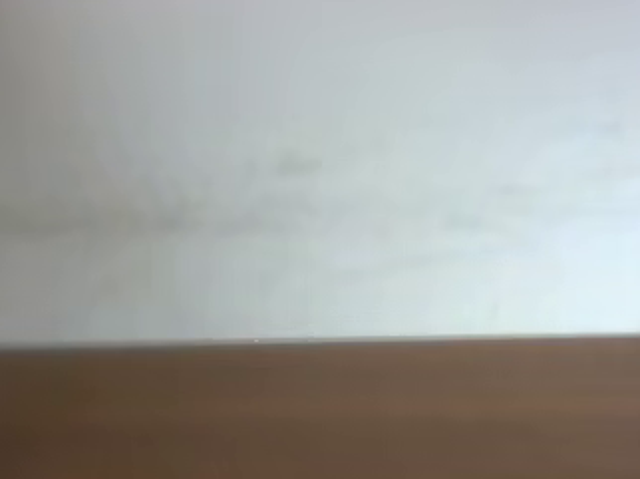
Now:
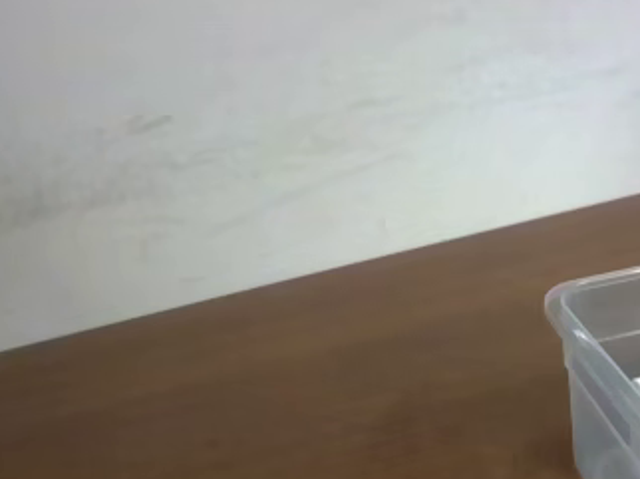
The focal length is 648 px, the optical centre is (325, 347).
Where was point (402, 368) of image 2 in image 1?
[494, 457]
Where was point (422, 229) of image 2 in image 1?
[531, 321]
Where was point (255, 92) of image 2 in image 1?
[403, 159]
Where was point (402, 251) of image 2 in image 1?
[506, 337]
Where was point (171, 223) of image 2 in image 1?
[294, 263]
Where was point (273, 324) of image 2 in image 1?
[370, 381]
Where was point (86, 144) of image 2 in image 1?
[235, 174]
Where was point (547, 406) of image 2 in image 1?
out of view
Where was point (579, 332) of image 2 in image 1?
out of view
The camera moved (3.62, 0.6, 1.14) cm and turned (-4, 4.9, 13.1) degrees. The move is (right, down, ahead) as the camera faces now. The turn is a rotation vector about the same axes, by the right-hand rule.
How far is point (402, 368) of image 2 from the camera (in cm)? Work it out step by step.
In image 1: (494, 457)
Lens distortion: small
With the camera's turn undone = (494, 457) rotated by (4, -4.9, -13.1) degrees = (450, 376)
Disparity in x = 450 - 402 = 48 px
Pixels from centre = 450 - 325 = 125 px
Depth = (focal length * move right - pixels from centre * move ahead) / disparity = (648 * 3.62 - 125 * 1.14) / 48 = (2345.76 - 142.5) / 48 = 2203.26 / 48 = 45.9 cm
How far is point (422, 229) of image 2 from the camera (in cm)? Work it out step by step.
In image 1: (531, 321)
Lens distortion: small
With the camera's turn undone = (531, 321) rotated by (4, -4.9, -13.1) degrees = (457, 238)
Disparity in x = 457 - 422 = 35 px
Pixels from centre = 457 - 325 = 132 px
Depth = (focal length * move right - pixels from centre * move ahead) / disparity = (648 * 3.62 - 132 * 1.14) / 35 = (2345.76 - 150.48) / 35 = 2195.28 / 35 = 62.7 cm
